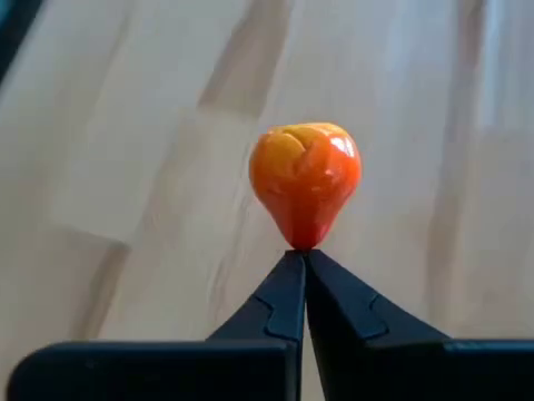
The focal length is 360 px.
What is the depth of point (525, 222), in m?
0.15
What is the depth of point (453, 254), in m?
0.15
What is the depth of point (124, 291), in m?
0.15
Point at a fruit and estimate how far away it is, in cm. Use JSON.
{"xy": [305, 160], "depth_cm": 9.4}
